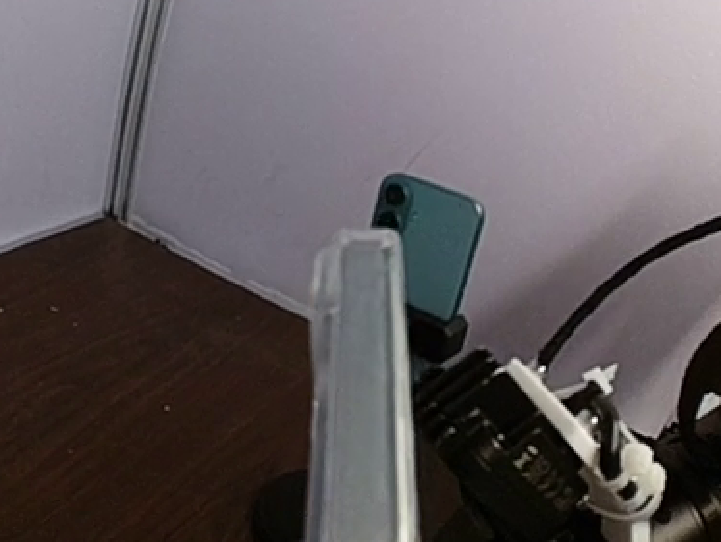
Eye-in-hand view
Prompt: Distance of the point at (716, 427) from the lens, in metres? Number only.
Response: 0.203

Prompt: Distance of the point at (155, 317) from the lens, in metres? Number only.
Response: 0.688

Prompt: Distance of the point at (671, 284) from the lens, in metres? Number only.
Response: 0.658

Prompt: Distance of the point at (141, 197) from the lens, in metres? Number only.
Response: 0.918

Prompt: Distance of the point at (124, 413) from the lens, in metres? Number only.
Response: 0.542

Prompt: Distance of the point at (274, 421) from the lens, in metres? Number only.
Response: 0.595

